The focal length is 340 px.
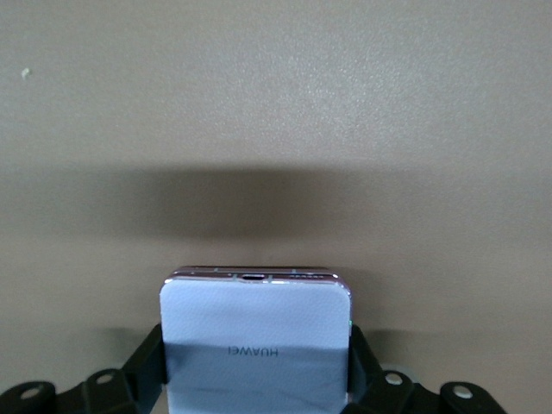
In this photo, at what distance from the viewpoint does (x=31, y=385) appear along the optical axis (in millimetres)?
101

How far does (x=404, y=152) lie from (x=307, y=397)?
0.102 meters

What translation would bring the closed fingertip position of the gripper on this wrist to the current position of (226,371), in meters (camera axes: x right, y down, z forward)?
(-0.010, 0.001, -0.034)

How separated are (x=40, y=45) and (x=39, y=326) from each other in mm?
115

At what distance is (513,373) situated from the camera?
14.3 centimetres

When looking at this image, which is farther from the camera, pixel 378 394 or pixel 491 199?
pixel 491 199

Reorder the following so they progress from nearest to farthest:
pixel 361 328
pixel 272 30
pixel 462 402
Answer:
1. pixel 462 402
2. pixel 272 30
3. pixel 361 328

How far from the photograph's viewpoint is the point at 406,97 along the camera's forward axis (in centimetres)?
12.3

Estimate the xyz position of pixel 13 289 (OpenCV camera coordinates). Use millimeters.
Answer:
(-113, 33, 141)

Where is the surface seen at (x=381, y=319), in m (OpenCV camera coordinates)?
(0.043, 0.046, 0.140)

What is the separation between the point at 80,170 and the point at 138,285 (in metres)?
0.052

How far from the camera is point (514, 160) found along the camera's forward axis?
126 millimetres

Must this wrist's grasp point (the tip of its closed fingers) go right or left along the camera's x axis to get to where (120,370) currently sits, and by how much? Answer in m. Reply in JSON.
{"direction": "left", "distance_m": 0.044}

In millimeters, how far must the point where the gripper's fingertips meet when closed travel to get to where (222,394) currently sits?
36

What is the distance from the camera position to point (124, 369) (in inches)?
4.56

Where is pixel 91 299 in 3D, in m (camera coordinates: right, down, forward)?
(-0.079, 0.038, 0.141)

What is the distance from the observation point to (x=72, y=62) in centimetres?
12.3

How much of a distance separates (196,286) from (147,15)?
0.100 m

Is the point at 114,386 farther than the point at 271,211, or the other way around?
the point at 271,211

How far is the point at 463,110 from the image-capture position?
0.404 feet

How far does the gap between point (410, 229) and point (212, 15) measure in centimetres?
10.9

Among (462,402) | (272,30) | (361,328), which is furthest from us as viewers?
(361,328)

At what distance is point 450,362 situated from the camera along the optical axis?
14.3cm

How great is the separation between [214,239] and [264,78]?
0.065 m

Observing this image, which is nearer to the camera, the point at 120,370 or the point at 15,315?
the point at 120,370

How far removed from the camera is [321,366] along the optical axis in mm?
128
